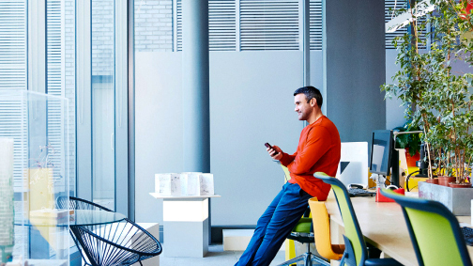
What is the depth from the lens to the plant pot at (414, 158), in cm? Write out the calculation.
Edges: (408, 148), (408, 166)
Real size parallel to the image plane: about 24.4 cm
Size in the image = 166 - 148 = 18 px
Focal length: about 470 px
Depth = focal length * real size / size in the image = 470 * 24.4 / 18 = 637.1 cm
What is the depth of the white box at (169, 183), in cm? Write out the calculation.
Edges: (154, 184), (180, 184)
Real size parallel to the image plane: about 29.9 cm
Size in the image = 180 - 154 = 26 px
Depth = focal length * real size / size in the image = 470 * 29.9 / 26 = 540.5 cm
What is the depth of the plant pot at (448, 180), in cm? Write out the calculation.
Edges: (438, 179), (455, 181)
Real size parallel to the image plane: about 11.5 cm
Size in the image = sqrt((455 - 438)^2 + (181 - 179)^2) = 17 px
Depth = focal length * real size / size in the image = 470 * 11.5 / 17 = 317.9 cm
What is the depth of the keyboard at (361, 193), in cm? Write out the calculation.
Edges: (348, 192), (375, 192)
Real size parallel to the image plane: about 24.7 cm
Size in the image = 375 - 348 = 27 px
Depth = focal length * real size / size in the image = 470 * 24.7 / 27 = 430.0 cm
